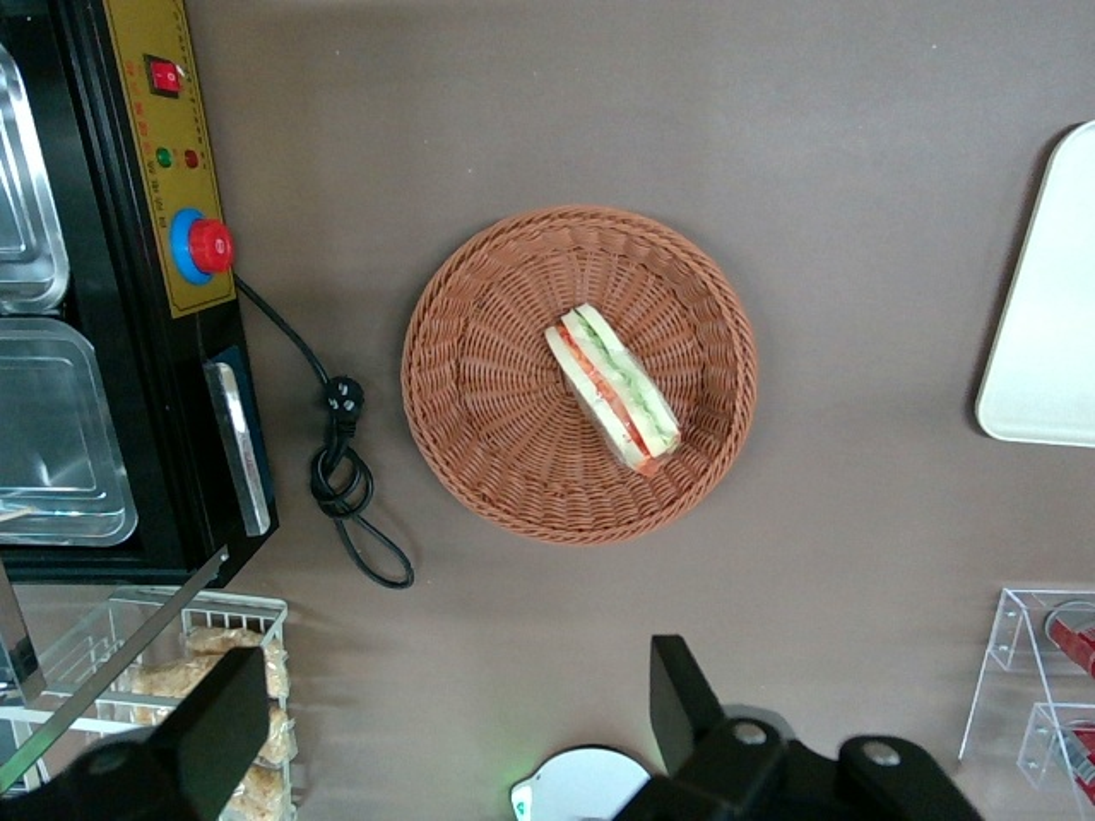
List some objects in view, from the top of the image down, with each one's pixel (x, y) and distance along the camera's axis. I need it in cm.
1. white tray: [1039, 382], 57.9 cm
2. brown wicker basket: [488, 406], 60.6 cm
3. sandwich: [635, 419], 49.1 cm
4. black oven: [132, 450], 48.7 cm
5. clear plastic container: [64, 479], 54.8 cm
6. bagged bread: [202, 640], 68.0 cm
7. white wire basket: [74, 657], 69.4 cm
8. bagged bread: [175, 679], 66.0 cm
9. bagged bread: [279, 746], 72.5 cm
10. clear plastic container: [1023, 755], 71.6 cm

